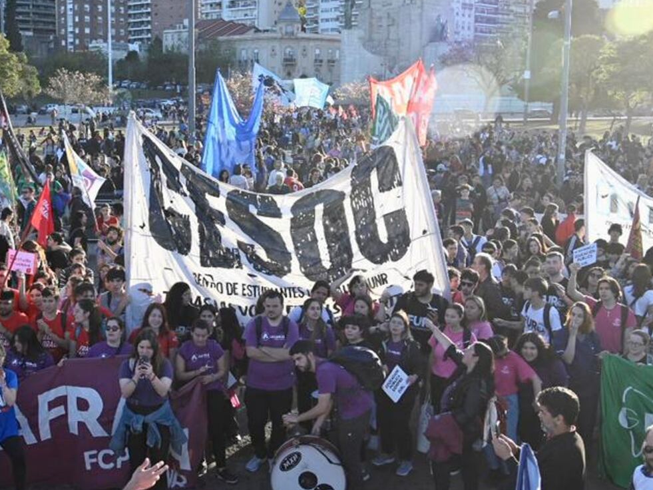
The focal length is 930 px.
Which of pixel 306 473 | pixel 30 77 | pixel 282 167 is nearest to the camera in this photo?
pixel 306 473

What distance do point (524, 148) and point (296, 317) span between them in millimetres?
28366

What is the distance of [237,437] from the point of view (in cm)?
887

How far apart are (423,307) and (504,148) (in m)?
27.9

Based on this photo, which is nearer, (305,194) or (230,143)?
(305,194)

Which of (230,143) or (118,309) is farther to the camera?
(230,143)

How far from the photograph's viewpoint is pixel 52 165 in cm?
2562

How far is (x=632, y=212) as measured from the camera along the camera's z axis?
14298 mm

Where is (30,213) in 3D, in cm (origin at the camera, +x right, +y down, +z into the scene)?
(-560, -60, 1708)

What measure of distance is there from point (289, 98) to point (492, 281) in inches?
1029

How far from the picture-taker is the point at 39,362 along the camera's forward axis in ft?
26.7

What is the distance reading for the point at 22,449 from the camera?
749 cm

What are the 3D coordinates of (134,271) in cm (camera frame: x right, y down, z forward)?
(-190, 27, 905)

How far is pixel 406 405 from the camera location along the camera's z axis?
858 centimetres

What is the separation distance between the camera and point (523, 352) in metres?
7.90

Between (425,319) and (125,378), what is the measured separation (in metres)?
3.18

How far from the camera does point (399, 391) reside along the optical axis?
8.15 m

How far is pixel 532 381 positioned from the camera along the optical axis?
25.2 feet

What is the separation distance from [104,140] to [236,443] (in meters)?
27.3

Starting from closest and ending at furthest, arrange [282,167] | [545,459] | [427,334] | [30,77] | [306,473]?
1. [545,459]
2. [306,473]
3. [427,334]
4. [282,167]
5. [30,77]

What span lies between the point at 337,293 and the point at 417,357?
158cm

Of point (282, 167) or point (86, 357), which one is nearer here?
point (86, 357)

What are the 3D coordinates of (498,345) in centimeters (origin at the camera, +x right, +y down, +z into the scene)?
(138, 82, 786)
